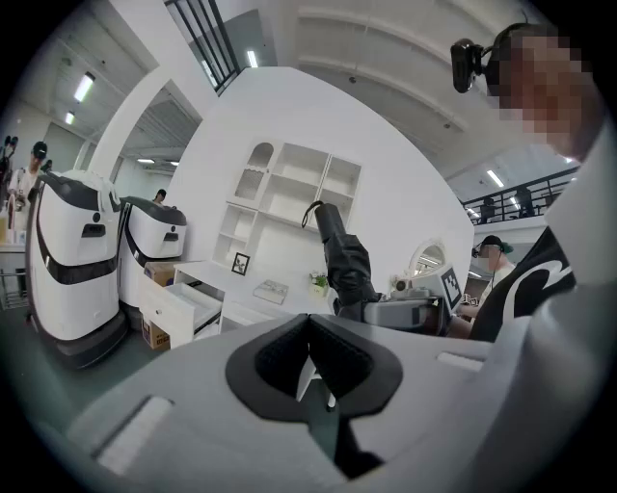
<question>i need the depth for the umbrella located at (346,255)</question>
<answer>Approximately 0.16 m</answer>
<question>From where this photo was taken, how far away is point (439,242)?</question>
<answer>Approximately 1.35 m</answer>
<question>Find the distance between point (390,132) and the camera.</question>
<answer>Approximately 1.43 m</answer>
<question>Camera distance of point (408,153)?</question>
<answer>Approximately 1.42 m</answer>
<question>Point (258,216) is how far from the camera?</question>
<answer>Approximately 1.14 m</answer>
